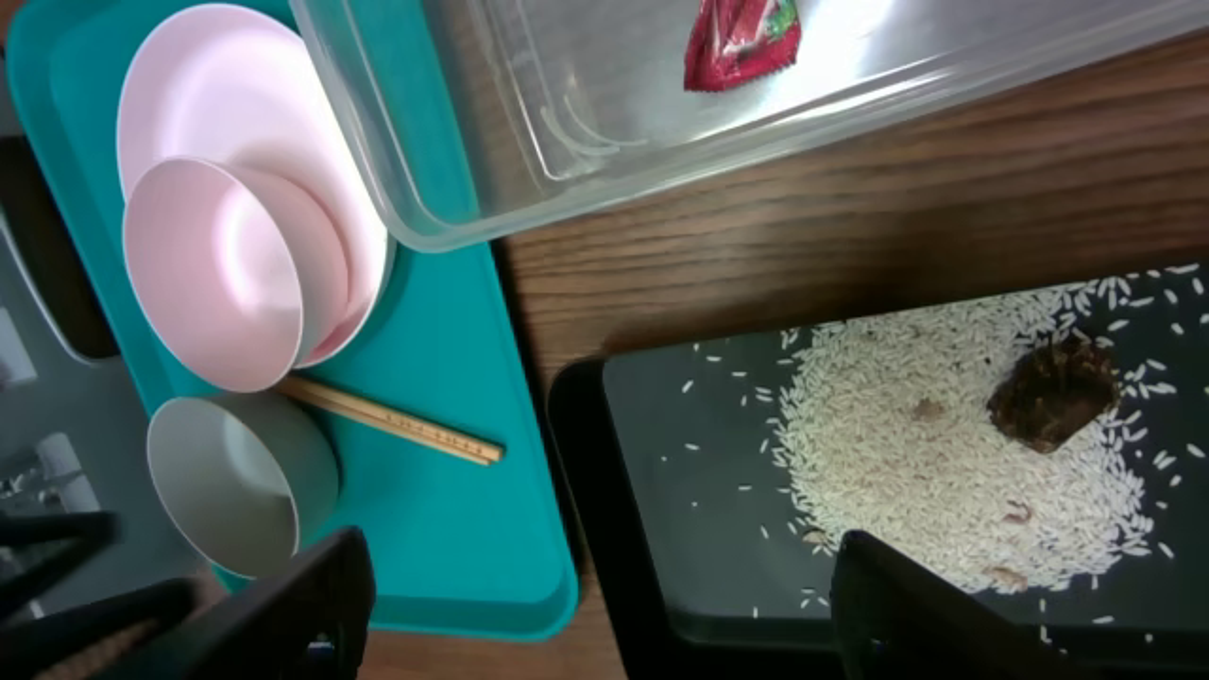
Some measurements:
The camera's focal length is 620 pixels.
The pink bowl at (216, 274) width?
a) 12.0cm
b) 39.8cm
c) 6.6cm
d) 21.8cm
a

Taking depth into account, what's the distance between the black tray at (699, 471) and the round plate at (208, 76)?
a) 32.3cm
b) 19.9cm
a

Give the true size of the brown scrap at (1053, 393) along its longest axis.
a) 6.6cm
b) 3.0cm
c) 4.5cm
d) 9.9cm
c

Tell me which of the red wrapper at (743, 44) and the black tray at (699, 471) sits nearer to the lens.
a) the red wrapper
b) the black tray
a

